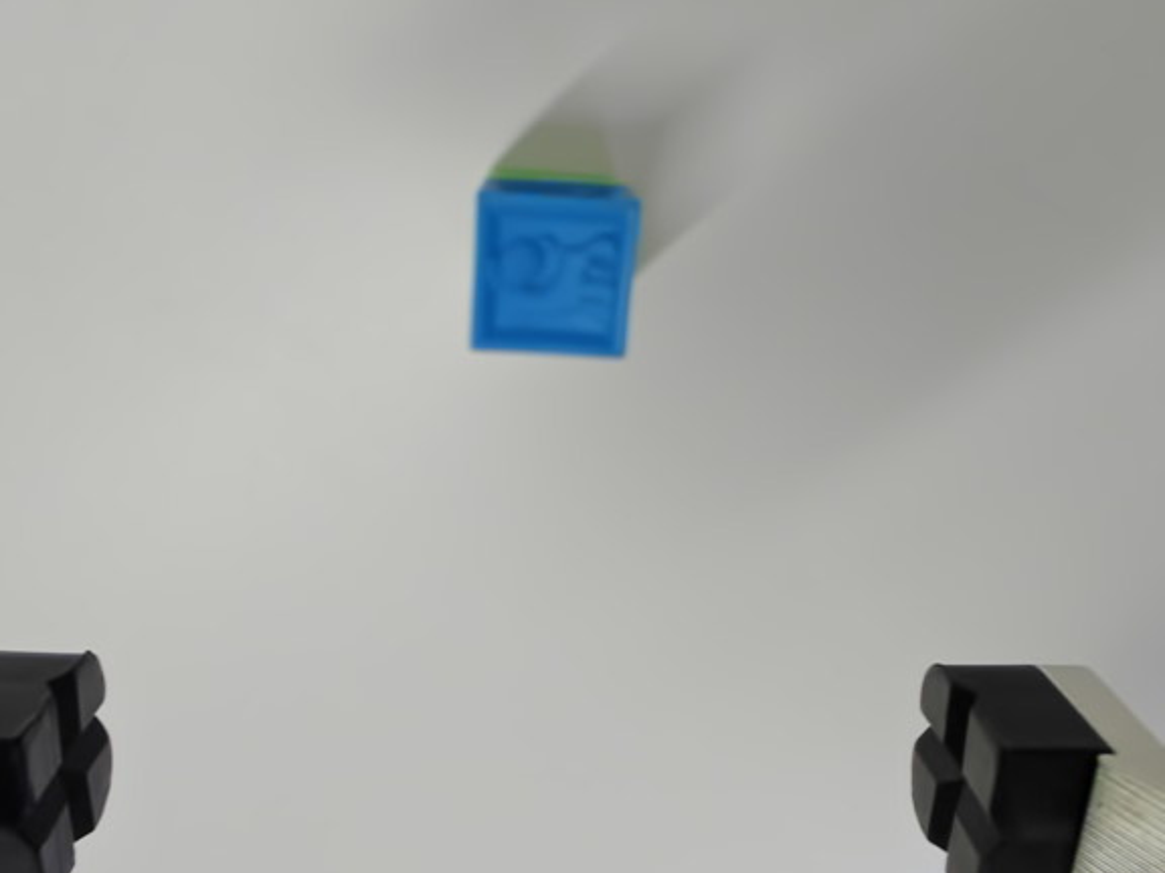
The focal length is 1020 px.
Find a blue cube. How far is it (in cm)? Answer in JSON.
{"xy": [555, 239], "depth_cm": 34.2}
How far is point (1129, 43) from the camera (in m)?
0.41
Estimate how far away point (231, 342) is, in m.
0.46
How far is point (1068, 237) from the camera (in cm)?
43.9
